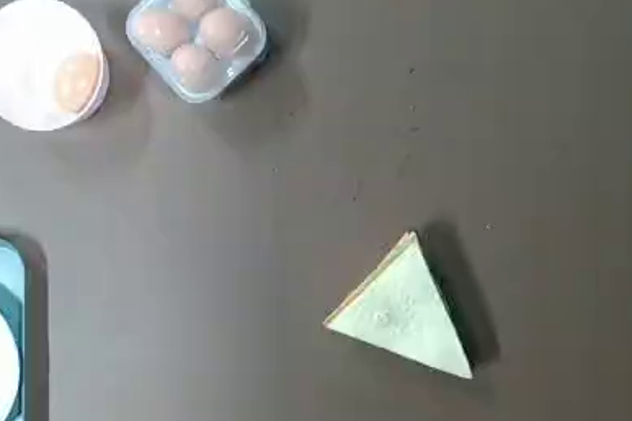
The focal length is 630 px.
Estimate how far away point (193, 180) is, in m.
0.619
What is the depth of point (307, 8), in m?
0.601
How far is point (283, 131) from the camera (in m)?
0.613
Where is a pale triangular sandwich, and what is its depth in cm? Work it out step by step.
Location: (397, 314)
Edge pixels: (367, 277), (471, 372)
Apparent span = sqrt((471 - 367)^2 + (372 - 277)^2) = 141 px
Real span ≈ 13.1 cm
Depth = focal length * real span / apparent span = 630 * 13.1 / 141 = 58.5 cm
